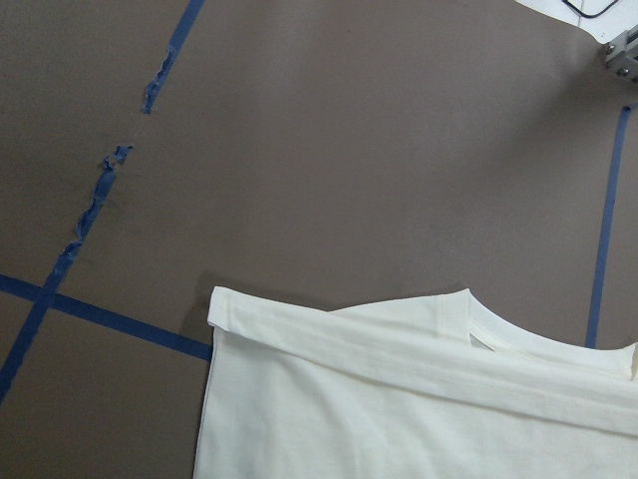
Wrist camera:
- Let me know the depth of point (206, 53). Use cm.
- 35.6cm.
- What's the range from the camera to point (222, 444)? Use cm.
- 29.7cm.
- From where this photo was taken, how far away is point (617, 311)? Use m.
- 0.394m.
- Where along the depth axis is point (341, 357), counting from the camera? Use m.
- 0.327m.
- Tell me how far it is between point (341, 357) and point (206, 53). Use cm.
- 25.0cm.
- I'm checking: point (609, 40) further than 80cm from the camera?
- Nope.
